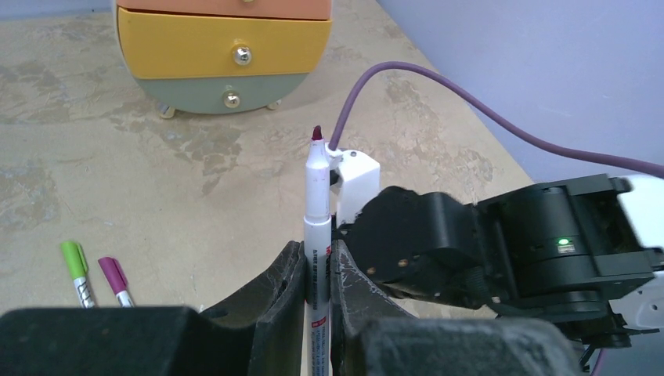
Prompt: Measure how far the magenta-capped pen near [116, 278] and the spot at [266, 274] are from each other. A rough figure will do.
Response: Just about 13 inches.

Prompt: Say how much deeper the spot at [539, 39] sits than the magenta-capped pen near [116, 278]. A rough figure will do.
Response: Roughly 11 inches.

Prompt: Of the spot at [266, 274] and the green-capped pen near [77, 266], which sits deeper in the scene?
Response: The green-capped pen near [77, 266] is further away.

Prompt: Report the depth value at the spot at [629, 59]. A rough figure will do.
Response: Around 21 inches.

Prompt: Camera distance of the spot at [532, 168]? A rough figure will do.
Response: It's roughly 28 inches from the lens.

